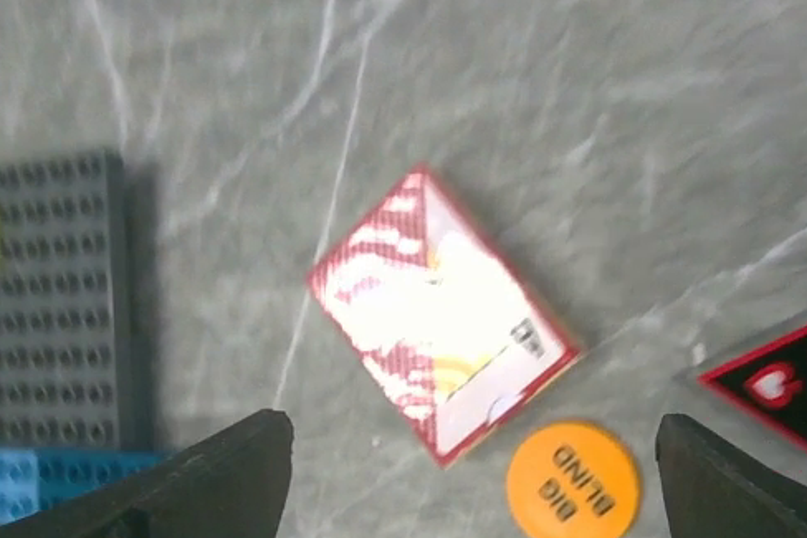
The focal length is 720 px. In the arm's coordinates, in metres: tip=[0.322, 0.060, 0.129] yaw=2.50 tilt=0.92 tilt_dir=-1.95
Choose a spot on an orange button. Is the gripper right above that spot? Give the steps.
Orange button: pixel (574, 479)
Going straight down, the gripper lands at: (590, 389)
Offset right in the picture ≈ -0.005 m
Offset up in the picture ≈ -0.033 m
Picture right, in the arm's axes = (cos(yaw), sin(yaw)) = (cos(2.50), sin(2.50)) = (-0.801, 0.598)
Picture up, in the arm's axes = (-sin(yaw), cos(yaw)) = (-0.598, -0.801)
Move = offset right × picture right + offset up × picture up = -0.005 × (-0.801, 0.598) + (-0.033) × (-0.598, -0.801) = (0.024, 0.023) m
Goal = tip + move = (0.322, 0.060) + (0.024, 0.023) = (0.346, 0.083) m
Distance to move = √(0.024² + 0.023²) = 0.033 m
Lined up (within 0.02 m)? 0.033 ≥ 0.02, so no
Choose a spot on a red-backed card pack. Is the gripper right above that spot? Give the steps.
Red-backed card pack: pixel (462, 345)
Going straight down, the gripper lands at: (590, 389)
Offset right in the picture ≈ -0.041 m
Offset up in the picture ≈ 0.015 m
Picture right, in the arm's axes = (cos(yaw), sin(yaw)) = (cos(2.50), sin(2.50)) = (-0.801, 0.598)
Picture up, in the arm's axes = (-sin(yaw), cos(yaw)) = (-0.598, -0.801)
Move = offset right × picture right + offset up × picture up = -0.041 × (-0.801, 0.598) + 0.015 × (-0.598, -0.801) = (0.024, -0.037) m
Goal = tip + move = (0.322, 0.060) + (0.024, -0.037) = (0.346, 0.023) m
Distance to move = √(0.024² + (-0.037)²) = 0.044 m
Lined up (within 0.02 m)? 0.044 ≥ 0.02, so no
